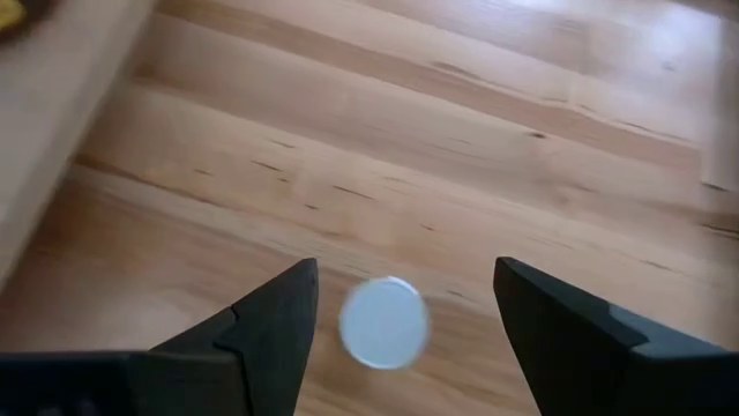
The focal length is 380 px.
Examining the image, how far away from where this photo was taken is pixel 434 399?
0.517ft

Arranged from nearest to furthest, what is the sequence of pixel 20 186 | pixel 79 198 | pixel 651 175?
pixel 20 186 → pixel 79 198 → pixel 651 175

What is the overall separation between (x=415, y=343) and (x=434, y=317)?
1.5 cm

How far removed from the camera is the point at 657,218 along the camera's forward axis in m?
0.186

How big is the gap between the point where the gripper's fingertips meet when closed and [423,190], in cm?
7.7

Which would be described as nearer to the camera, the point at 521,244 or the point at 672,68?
the point at 521,244

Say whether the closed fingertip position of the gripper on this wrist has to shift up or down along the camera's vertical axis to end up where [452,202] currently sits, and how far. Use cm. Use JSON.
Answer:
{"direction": "up", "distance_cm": 2.2}

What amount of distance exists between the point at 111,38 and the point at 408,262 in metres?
0.151

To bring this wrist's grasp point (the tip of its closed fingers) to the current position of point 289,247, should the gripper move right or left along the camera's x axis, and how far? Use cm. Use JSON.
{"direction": "left", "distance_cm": 5.0}

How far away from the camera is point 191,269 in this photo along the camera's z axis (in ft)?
0.533

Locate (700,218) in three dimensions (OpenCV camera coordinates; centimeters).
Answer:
(16.5, 0.5, 18.8)

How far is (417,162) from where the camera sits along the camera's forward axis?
184 mm

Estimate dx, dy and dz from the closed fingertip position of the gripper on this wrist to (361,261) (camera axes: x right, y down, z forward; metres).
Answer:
(-0.017, 0.005, 0.060)

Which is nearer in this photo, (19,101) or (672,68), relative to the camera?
(19,101)

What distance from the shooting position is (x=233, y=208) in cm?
17.1

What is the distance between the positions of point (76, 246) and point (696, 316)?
0.934 ft

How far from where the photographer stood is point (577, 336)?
6.9 cm

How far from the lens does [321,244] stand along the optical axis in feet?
0.557

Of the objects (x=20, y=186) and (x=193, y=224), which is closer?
(x=20, y=186)

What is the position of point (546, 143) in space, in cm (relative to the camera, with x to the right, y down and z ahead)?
(8.8, -3.4, 19.2)

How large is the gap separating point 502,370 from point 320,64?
0.171 m

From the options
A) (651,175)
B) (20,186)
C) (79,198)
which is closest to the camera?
(20,186)

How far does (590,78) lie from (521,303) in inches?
6.78

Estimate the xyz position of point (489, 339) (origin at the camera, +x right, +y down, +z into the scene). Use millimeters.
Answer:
(50, 58, 165)

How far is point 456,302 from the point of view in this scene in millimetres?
168

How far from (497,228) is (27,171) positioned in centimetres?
18.6

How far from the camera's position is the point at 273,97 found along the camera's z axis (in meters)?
0.186
